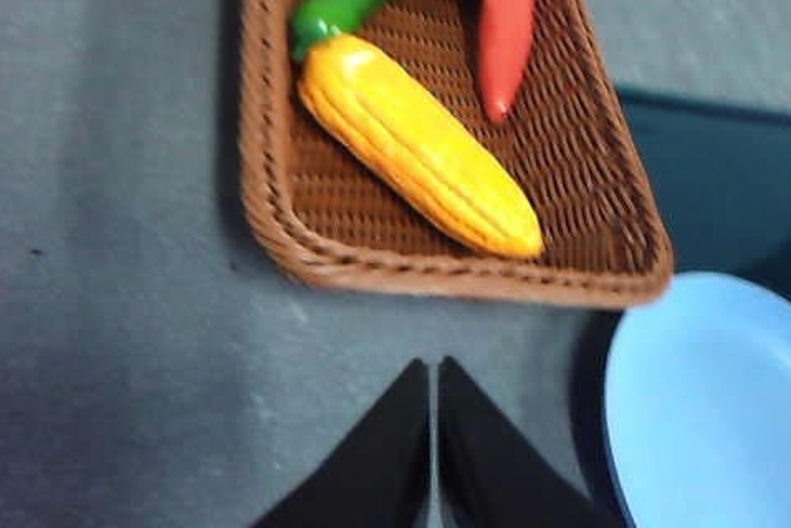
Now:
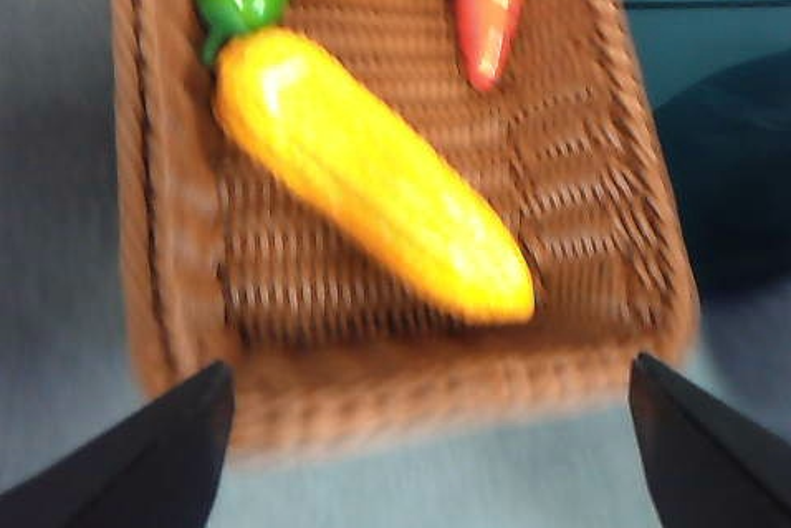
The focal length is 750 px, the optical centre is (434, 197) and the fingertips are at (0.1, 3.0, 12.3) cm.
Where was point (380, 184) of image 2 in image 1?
[426, 140]
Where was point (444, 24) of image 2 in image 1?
[466, 79]
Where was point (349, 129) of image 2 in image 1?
[405, 100]
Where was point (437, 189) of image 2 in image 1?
[469, 152]
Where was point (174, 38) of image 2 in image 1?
[280, 38]
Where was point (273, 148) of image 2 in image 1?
[346, 109]
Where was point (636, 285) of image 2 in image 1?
[622, 242]
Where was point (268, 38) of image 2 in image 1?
[348, 37]
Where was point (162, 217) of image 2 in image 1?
[275, 127]
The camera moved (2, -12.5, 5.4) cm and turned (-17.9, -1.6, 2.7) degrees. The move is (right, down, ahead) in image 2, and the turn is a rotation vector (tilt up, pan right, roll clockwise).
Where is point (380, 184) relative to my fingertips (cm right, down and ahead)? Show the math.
Match in image 1: (426, 140)
Lens distortion: small
Corrected for the turn = (426, 140) rotated by (17.9, 1.6, -2.7) degrees = (439, -110)
Parallax in y = -110 - 184 = -294 px
Pixels from centre = -110 - 197 = -307 px
Depth = (focal length * move down - pixels from centre * move ahead) / parallax = (750 * (-12.5) - (-307) * 5.4) / (-294) = (-9375 - (-1657.8)) / (-294) = -7717.2 / (-294) = 26.2 cm
Right of the camera = (x - centre x) * depth / focal length = (380 - 434) * 26.2 / 750 = -1.9 cm
Down from the camera = (y - centre y) * depth / focal length = (184 - 197) * 26.2 / 750 = -0.5 cm
From the fingertips = (right, down, depth) - fingertips = (-1.9, -0.5, 26.2) - (0.1, 3.0, 12.3) = (-2.0, -3.5, 13.9) cm
Is that point where the fingertips would close? no
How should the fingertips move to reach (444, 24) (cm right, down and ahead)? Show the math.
Match in image 1: (466, 79)
Lens distortion: small
Corrected for the turn = (466, 79) rotated by (17.9, 1.6, -2.7) degrees = (480, -185)
Parallax in y = -185 - 24 = -209 px
Pixels from centre = -185 - 197 = -382 px
Depth = (focal length * move down - pixels from centre * move ahead) / parallax = (750 * (-12.5) - (-382) * 5.4) / (-209) = (-9375 - (-2062.8)) / (-209) = -7312.2 / (-209) = 35.0 cm
Right of the camera = (x - centre x) * depth / focal length = (444 - 434) * 35.0 / 750 = 0.5 cm
Down from the camera = (y - centre y) * depth / focal length = (24 - 197) * 35.0 / 750 = -8.1 cm
From the fingertips = (right, down, depth) - fingertips = (0.5, -8.1, 35.0) - (0.1, 3.0, 12.3) = (0.4, -11.1, 22.7) cm
Is that point where the fingertips would close? no
